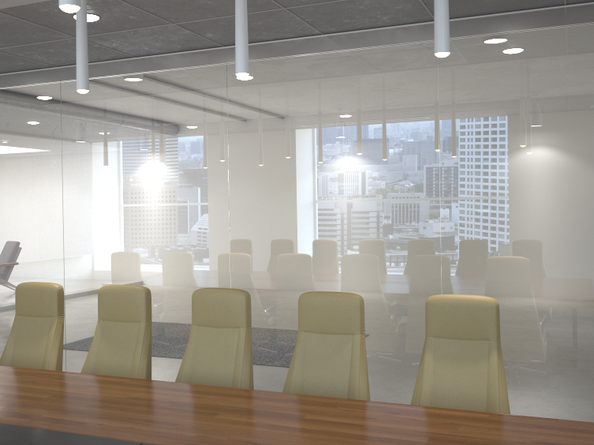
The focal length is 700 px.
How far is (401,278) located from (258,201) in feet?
4.99

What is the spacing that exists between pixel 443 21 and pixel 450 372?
2116 millimetres

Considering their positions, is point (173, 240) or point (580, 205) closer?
point (580, 205)

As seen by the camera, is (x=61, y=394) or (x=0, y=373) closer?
(x=61, y=394)

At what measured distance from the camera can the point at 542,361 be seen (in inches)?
225

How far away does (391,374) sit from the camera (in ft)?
20.3

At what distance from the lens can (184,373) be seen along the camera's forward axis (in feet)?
15.6

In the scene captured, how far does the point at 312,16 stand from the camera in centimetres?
565

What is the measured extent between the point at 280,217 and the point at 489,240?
73.8 inches

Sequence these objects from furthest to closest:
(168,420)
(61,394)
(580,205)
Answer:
1. (580,205)
2. (61,394)
3. (168,420)

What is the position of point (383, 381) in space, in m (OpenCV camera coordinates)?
(0.76, 1.39, 6.20)

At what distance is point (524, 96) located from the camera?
5.72 meters

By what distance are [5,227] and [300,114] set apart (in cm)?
371

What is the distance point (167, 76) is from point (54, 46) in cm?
110

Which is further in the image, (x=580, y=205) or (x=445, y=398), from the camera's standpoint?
(x=580, y=205)

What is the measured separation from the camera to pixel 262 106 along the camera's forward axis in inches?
258

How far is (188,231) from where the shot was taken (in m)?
6.87

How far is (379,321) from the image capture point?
6.20 meters

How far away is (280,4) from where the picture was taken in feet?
17.4

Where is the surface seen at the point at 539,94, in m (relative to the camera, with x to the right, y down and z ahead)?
(1.94, -1.03, 5.67)

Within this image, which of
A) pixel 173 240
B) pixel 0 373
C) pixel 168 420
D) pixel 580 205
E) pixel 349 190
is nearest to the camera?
pixel 168 420

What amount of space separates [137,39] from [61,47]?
0.83m

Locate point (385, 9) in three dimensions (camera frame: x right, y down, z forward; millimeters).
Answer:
(697, -1681, 5533)
